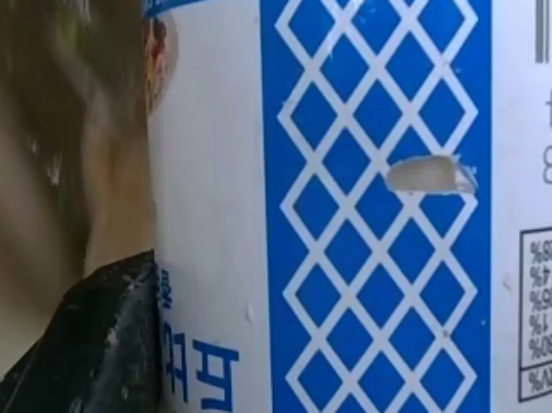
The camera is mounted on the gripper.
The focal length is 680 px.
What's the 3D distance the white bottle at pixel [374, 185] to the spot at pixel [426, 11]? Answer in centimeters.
1.7 centimeters

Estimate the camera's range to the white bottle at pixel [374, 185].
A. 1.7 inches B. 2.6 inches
B

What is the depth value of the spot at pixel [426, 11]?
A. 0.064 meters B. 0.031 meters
A

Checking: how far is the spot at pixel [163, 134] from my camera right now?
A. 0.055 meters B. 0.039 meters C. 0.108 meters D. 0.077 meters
D

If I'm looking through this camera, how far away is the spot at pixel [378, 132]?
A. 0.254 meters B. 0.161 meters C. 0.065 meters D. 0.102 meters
C

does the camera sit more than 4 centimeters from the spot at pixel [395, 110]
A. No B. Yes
B

